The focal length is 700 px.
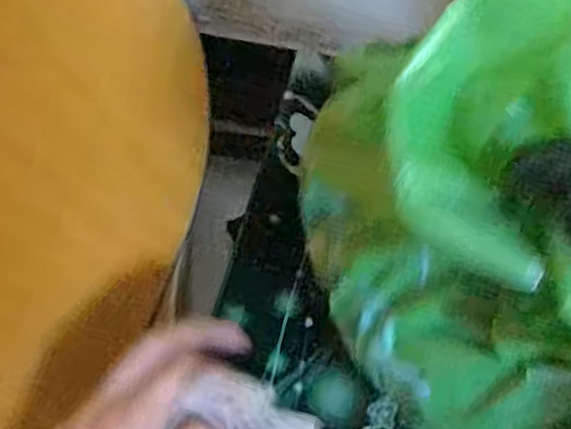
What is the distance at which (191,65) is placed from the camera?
0.44 meters

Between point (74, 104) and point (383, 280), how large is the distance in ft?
0.61

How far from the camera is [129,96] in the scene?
399 millimetres

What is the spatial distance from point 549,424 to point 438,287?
0.07 meters

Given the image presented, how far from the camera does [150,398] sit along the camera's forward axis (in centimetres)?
31.4

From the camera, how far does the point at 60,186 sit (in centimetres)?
37.6

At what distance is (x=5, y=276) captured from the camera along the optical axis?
0.36m

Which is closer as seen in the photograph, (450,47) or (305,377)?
(450,47)

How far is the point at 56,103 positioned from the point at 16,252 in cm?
7.5

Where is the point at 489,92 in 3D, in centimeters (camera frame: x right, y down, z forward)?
(5.9, -3.5, 20.1)

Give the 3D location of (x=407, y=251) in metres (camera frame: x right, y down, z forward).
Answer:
(0.049, 0.015, 0.278)

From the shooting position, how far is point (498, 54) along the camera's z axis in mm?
198

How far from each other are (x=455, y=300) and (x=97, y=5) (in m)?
0.23

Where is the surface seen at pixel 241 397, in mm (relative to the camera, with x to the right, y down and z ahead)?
(-20, 84, 323)

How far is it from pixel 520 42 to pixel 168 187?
284 millimetres

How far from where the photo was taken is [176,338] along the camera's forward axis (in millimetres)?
347

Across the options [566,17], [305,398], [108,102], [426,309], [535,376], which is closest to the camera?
[566,17]

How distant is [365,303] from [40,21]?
0.652ft

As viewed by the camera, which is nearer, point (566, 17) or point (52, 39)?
point (566, 17)

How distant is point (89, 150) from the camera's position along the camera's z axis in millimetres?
385

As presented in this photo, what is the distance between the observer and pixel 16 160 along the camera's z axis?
35.1 centimetres

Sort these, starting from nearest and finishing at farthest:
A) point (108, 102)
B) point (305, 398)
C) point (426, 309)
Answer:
1. point (426, 309)
2. point (108, 102)
3. point (305, 398)
